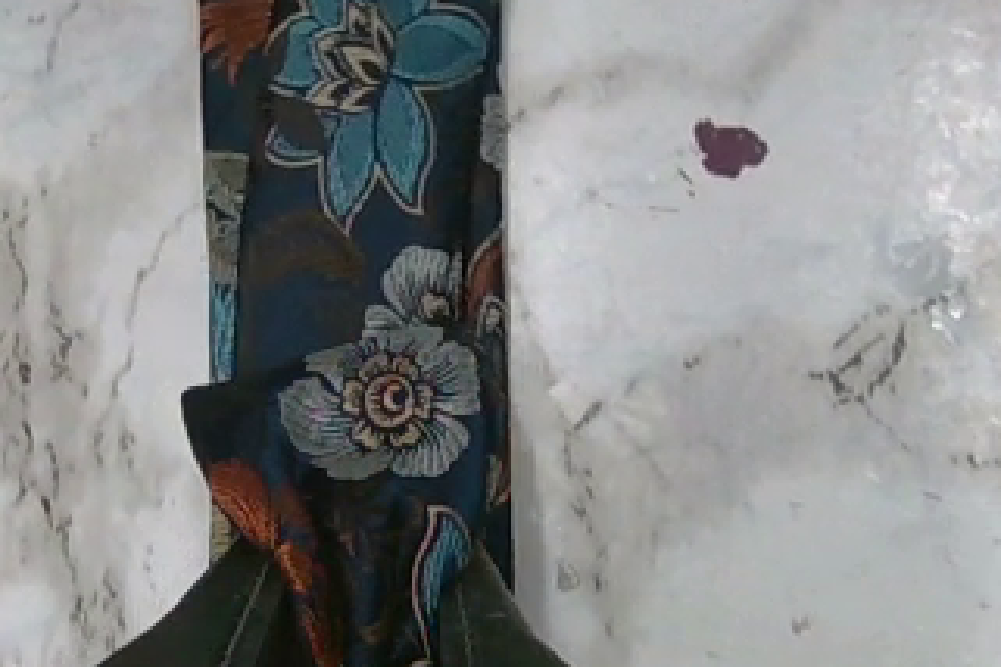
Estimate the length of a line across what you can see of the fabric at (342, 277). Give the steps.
Physical size ≈ 4.2 cm
Opposite edges: (214, 274), (504, 282)
Apparent size = √((504 - 214)² + (282 - 274)²) = 290 px
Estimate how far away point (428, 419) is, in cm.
13.4
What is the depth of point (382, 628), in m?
0.130
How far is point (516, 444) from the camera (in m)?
0.161
